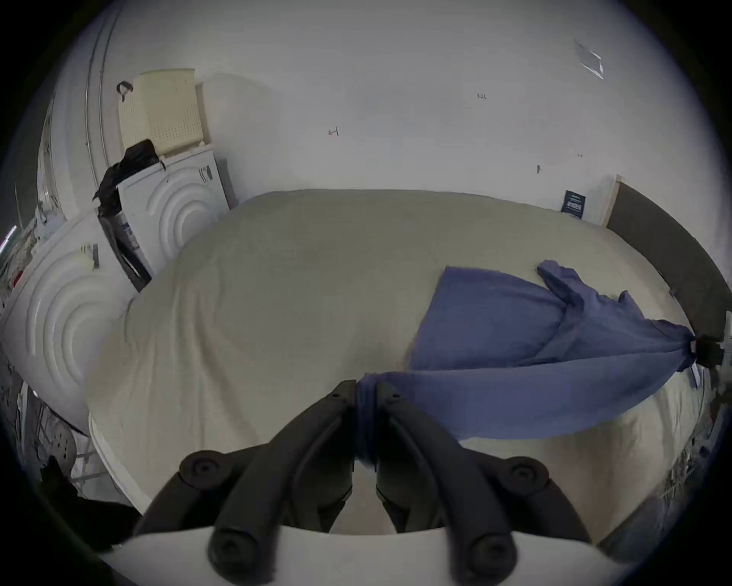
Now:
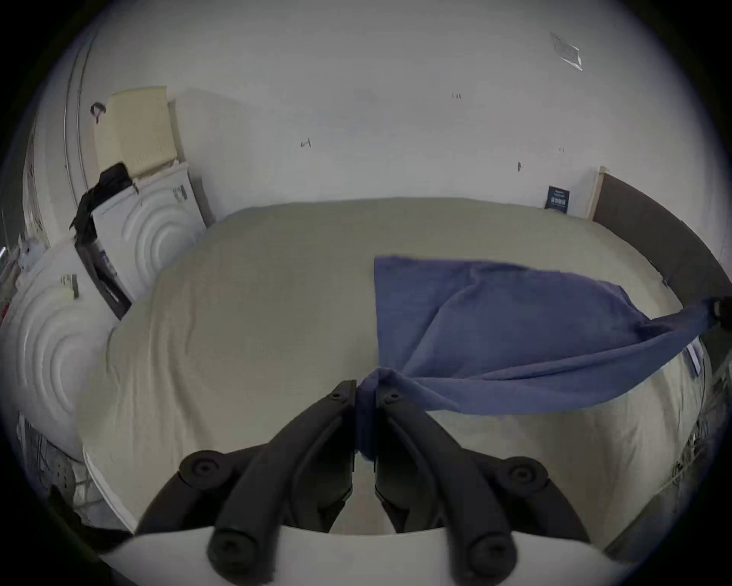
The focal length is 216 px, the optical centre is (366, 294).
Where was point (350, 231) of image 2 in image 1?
[376, 219]
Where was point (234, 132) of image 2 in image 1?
[261, 118]
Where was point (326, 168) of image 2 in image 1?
[351, 158]
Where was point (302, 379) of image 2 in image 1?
[334, 347]
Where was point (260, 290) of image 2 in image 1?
[290, 267]
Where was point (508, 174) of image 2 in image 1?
[526, 177]
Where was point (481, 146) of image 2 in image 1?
[502, 147]
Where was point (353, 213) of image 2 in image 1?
[377, 202]
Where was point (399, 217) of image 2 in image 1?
[422, 209]
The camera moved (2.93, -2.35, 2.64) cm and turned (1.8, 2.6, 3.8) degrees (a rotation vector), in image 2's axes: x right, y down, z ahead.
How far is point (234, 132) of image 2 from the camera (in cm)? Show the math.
Match in image 1: (261, 118)
Lens distortion: too large to triangulate
Estimated depth ≈ 68.3 cm
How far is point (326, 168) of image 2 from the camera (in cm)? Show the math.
Match in image 1: (351, 158)
Lens distortion: too large to triangulate
Estimated depth ≈ 82.0 cm
